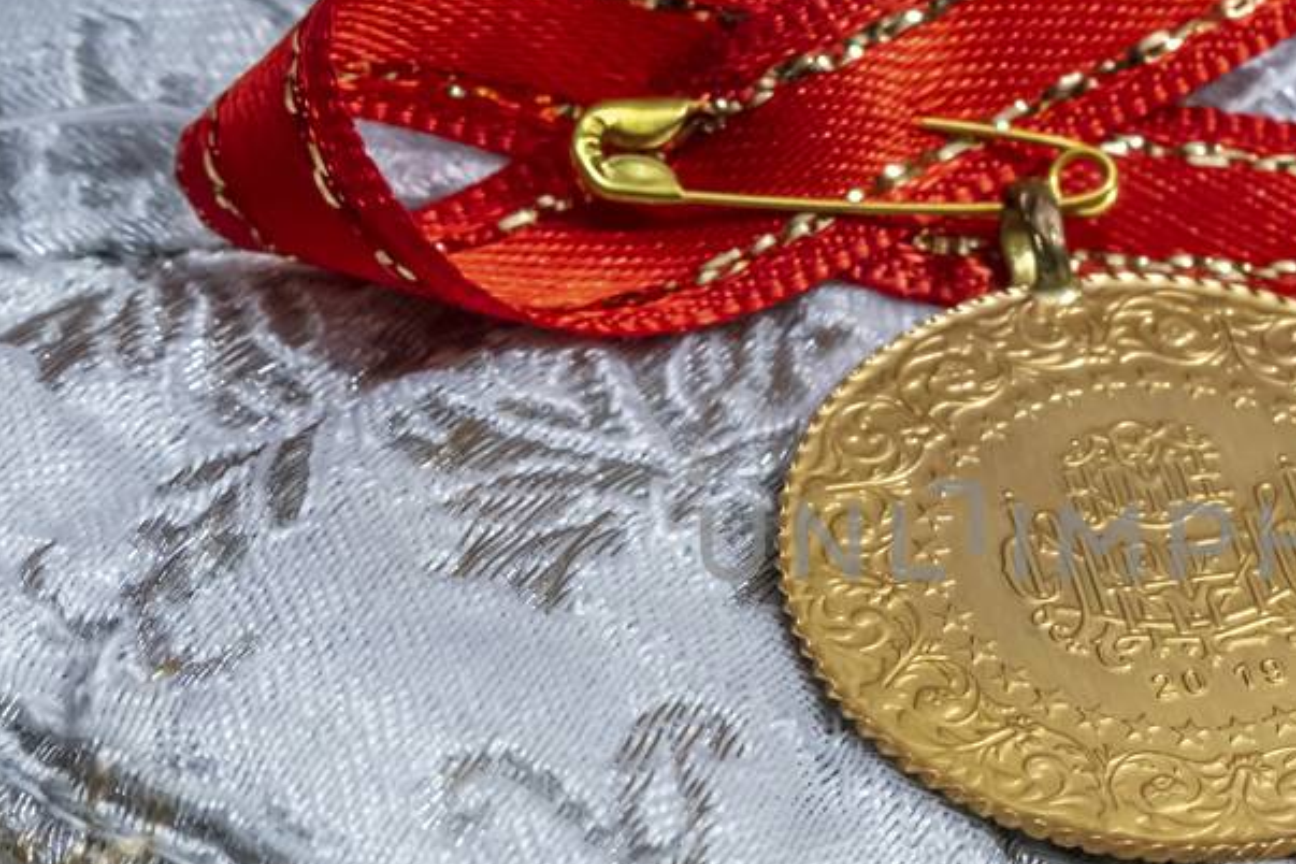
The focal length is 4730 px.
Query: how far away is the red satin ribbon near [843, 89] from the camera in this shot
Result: 138 millimetres
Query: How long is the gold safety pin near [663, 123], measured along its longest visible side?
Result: 16 millimetres
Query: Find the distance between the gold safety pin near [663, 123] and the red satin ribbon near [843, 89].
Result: 5 millimetres
